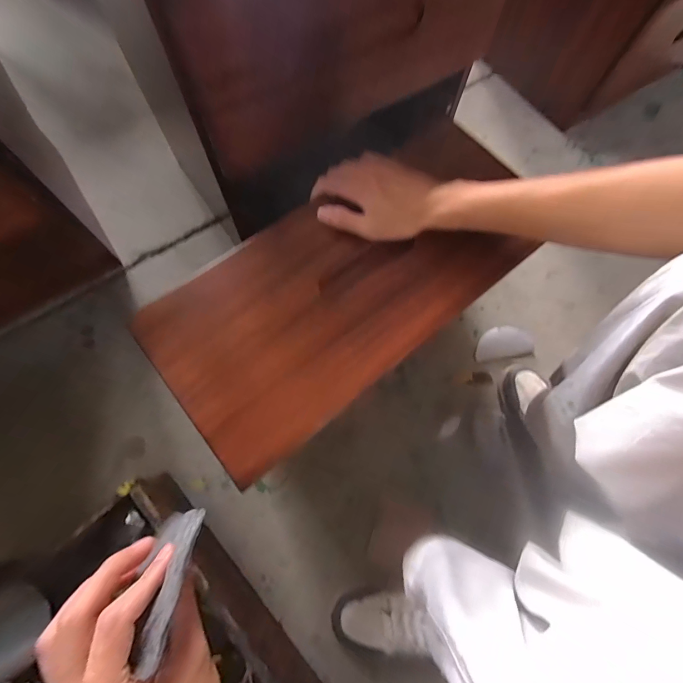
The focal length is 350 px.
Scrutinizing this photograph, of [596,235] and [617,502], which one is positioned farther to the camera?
[596,235]

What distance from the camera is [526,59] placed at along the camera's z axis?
41.04 inches

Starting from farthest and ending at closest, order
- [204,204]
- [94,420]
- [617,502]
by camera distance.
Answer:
[204,204], [94,420], [617,502]

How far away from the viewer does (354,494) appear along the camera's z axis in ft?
1.95

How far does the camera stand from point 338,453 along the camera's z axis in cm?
61.7

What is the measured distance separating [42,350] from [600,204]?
828 millimetres

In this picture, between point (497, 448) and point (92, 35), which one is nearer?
point (497, 448)

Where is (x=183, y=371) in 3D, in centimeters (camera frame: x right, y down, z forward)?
(-14.9, 2.8, 33.2)

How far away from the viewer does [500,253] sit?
15.09 inches

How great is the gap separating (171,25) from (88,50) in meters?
0.97

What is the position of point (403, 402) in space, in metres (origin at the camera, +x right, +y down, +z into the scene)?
(0.116, 0.115, 0.658)

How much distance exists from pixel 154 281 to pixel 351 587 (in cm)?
67.2

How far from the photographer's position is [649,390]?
23.4cm

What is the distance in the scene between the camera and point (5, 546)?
46.7 centimetres

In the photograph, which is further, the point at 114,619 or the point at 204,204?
the point at 204,204

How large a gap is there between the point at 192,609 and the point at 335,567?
1.272ft

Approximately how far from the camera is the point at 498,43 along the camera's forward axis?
1017 millimetres

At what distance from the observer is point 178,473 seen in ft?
1.97

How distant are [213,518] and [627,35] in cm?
147.9

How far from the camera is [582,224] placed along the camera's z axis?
0.32 m

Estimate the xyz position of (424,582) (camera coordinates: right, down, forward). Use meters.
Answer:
(0.072, 0.210, 0.307)

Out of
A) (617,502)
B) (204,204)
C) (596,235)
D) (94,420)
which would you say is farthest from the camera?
(204,204)

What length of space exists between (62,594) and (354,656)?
396 millimetres
